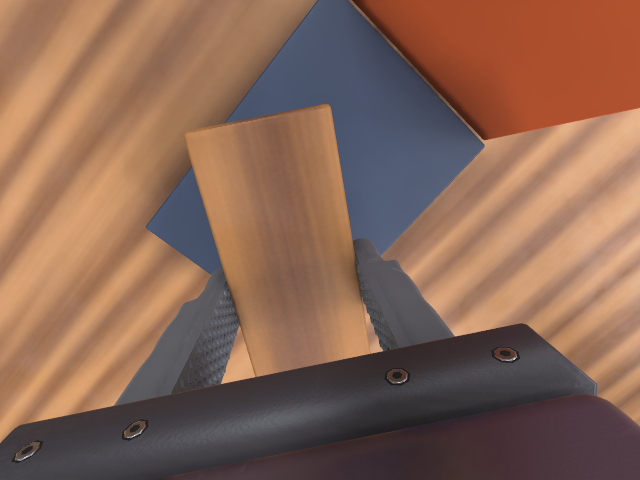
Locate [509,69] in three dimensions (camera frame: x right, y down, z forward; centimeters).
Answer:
(10.8, -9.7, 19.7)

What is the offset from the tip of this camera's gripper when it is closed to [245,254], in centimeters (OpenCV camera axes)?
(-2.1, -1.1, -3.1)

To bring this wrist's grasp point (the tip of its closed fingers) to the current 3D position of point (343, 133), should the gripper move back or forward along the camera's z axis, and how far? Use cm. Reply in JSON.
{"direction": "forward", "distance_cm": 7.3}

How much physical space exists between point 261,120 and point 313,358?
0.11 meters

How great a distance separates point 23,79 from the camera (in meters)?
0.27

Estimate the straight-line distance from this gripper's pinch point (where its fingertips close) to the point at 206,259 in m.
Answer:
0.12

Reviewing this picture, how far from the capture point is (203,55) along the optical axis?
0.28 meters

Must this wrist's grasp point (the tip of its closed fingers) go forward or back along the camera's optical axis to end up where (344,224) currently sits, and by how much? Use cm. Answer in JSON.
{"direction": "back", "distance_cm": 3.2}

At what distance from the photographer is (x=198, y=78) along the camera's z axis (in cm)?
28.1

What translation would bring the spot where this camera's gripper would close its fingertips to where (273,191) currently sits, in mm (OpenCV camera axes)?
(-7, -38, -39)

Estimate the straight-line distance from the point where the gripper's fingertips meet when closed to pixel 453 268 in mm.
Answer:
216

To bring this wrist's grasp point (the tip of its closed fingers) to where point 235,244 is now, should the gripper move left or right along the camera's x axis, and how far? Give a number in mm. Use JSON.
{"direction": "left", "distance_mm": 25}

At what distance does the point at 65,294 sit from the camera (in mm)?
329

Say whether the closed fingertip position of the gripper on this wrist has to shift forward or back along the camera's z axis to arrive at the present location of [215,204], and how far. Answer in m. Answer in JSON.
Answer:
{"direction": "back", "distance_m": 0.039}

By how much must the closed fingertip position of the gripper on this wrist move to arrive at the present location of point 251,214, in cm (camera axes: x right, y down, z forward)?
(-1.7, -2.9, -3.6)

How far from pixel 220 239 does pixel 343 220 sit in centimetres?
5.4

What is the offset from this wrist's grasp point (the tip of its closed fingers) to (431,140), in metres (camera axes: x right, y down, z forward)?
(0.097, -0.093, 0.078)

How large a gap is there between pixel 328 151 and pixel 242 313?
0.274 feet

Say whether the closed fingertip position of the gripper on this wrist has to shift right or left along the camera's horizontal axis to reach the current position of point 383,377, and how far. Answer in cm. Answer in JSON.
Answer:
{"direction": "right", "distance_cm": 2.5}

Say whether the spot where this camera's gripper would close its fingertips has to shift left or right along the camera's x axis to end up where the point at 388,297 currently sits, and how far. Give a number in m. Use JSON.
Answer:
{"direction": "right", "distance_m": 0.035}
